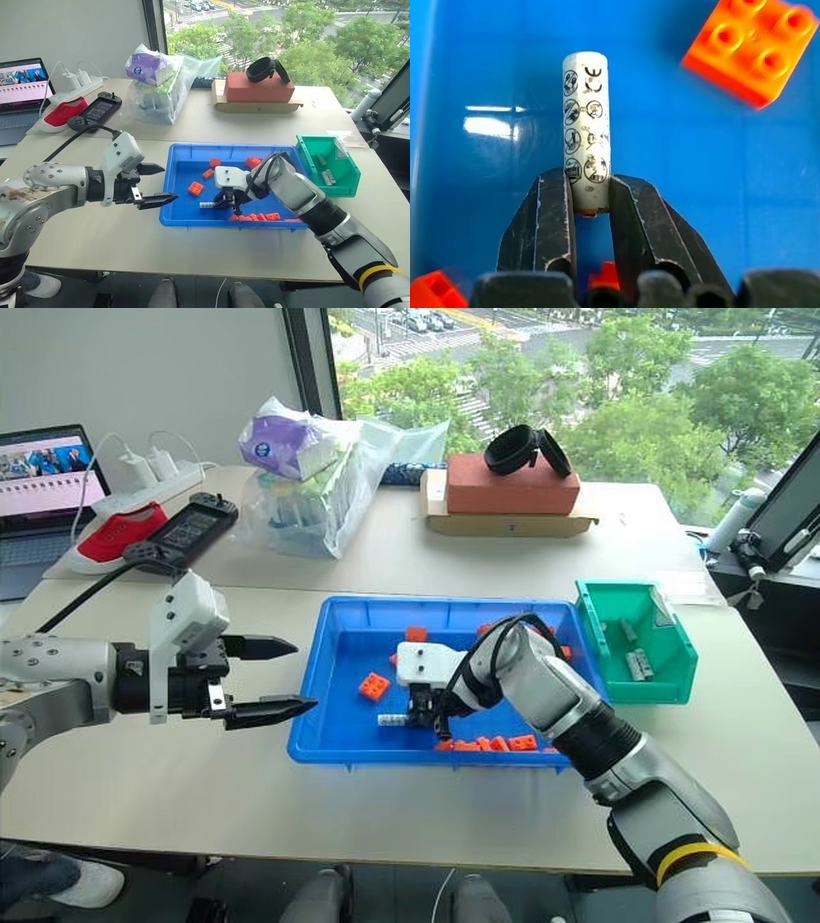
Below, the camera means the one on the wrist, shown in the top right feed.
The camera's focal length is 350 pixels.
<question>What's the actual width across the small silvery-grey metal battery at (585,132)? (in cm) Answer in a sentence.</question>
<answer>For the small silvery-grey metal battery at (585,132), the width is 1.4 cm.</answer>
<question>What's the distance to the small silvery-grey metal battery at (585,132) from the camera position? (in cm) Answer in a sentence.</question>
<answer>The small silvery-grey metal battery at (585,132) appears at a camera distance of 11.0 cm.</answer>
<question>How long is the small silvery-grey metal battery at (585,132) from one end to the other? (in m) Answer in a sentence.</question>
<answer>The actual length of the small silvery-grey metal battery at (585,132) is close to 0.052 m.</answer>
